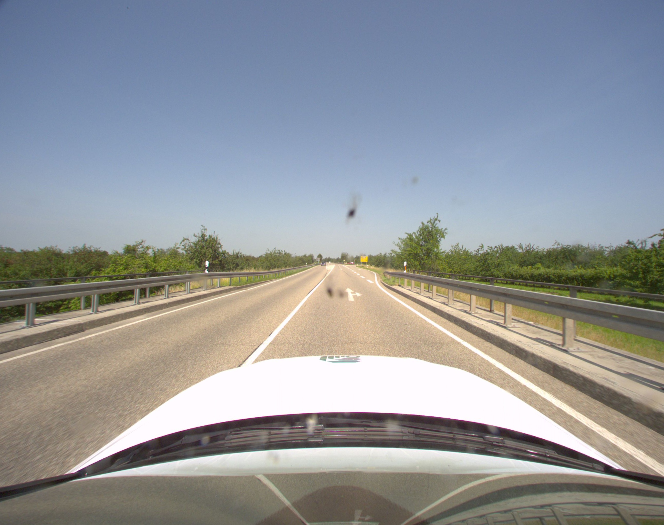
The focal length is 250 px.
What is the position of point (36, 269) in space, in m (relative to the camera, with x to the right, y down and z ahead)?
(-27.44, 0.80, 22.73)

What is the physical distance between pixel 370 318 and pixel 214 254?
2634cm

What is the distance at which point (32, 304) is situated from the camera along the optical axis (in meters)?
5.15

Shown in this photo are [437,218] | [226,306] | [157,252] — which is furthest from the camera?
[437,218]

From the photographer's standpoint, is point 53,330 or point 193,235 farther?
point 193,235

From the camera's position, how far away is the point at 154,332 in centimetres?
538

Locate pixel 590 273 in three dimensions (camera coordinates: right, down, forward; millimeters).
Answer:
(30584, 1469, 29911)

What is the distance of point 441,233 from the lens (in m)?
24.2

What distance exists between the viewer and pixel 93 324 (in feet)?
18.8

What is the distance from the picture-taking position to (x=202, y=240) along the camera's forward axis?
28702mm

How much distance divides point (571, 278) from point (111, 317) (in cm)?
4468

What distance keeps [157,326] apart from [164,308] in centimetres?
267

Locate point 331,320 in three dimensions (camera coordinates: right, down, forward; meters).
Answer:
(-0.13, 1.48, 6.34)

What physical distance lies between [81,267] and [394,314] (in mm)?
33600

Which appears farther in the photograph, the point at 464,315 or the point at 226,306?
the point at 226,306

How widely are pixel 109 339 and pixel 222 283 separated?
32.8 feet

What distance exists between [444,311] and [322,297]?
4988 millimetres

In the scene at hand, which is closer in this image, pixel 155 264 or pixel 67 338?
pixel 67 338

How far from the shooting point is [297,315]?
6.92 metres

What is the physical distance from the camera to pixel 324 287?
46.0 ft

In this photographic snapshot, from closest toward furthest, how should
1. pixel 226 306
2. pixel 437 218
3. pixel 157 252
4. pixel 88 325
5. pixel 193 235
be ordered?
1. pixel 88 325
2. pixel 226 306
3. pixel 157 252
4. pixel 437 218
5. pixel 193 235

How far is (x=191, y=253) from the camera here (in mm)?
27562

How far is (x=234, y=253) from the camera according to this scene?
39.0 metres
